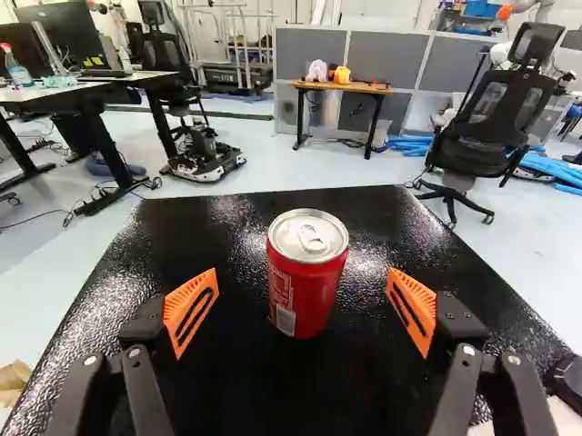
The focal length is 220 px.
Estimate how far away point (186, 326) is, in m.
0.137
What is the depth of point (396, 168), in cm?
238.7
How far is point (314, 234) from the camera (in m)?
0.146
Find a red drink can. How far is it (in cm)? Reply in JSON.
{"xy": [305, 289], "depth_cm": 14.6}
